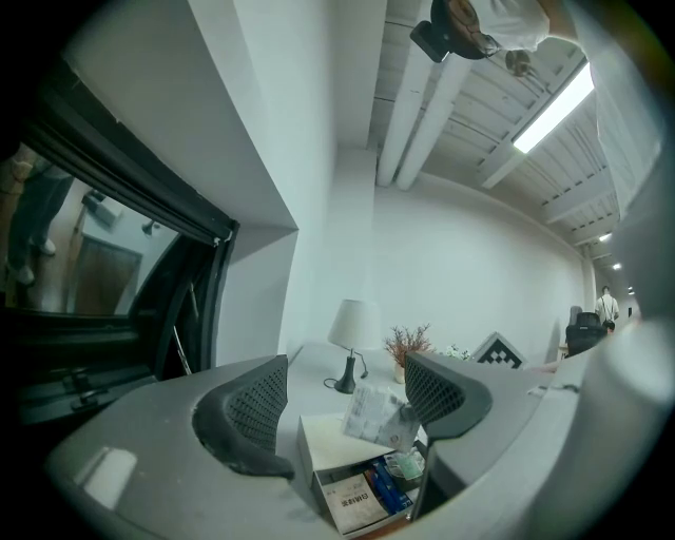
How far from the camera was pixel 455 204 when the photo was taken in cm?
148.2

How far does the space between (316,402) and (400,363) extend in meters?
0.405

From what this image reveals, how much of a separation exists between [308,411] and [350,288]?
2.789 feet

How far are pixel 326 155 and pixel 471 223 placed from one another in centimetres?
167.7

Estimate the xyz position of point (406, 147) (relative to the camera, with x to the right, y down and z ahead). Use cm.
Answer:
(64.4, -119.1, 123.8)

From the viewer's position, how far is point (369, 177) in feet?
4.330

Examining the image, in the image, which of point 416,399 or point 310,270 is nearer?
point 416,399

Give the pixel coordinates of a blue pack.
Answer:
(387, 489)

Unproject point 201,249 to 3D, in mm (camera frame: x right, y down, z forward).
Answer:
(-532, -82, 501)

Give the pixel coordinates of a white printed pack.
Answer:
(352, 505)

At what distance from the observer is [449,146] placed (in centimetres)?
129.5

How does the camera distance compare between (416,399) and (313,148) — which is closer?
(416,399)

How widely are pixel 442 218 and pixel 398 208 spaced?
49.5cm

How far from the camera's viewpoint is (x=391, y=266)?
4.475ft

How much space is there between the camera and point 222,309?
548mm

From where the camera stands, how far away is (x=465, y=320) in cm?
126.5

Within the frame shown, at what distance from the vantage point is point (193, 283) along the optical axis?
49.5cm

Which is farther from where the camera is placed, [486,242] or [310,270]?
[486,242]

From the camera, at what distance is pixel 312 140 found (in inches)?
21.77
